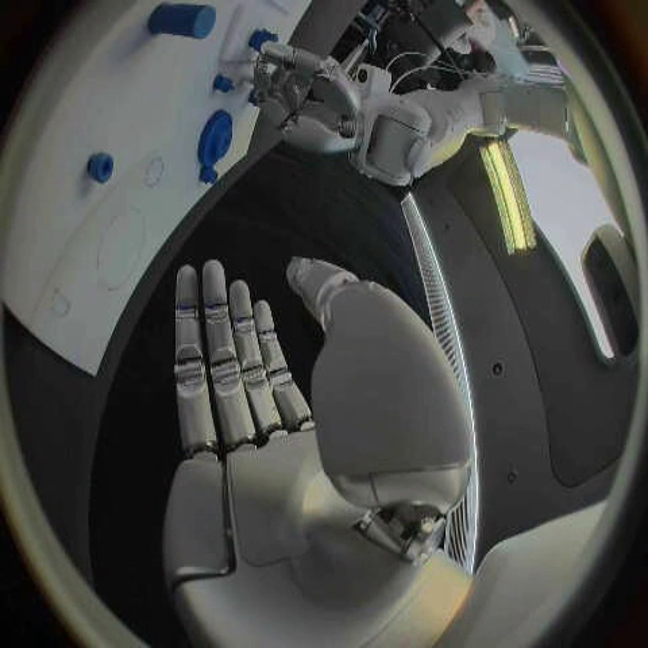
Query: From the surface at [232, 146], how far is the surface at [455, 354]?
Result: Around 6 ft.
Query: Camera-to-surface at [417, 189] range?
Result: Around 7 ft.
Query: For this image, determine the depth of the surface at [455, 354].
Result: Around 4 ft.
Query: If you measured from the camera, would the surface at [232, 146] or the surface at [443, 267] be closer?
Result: The surface at [232, 146].
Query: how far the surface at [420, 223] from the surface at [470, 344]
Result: Around 5 ft.
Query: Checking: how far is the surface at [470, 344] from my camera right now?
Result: Around 4 ft.
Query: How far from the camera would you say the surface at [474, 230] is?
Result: Around 4 ft.
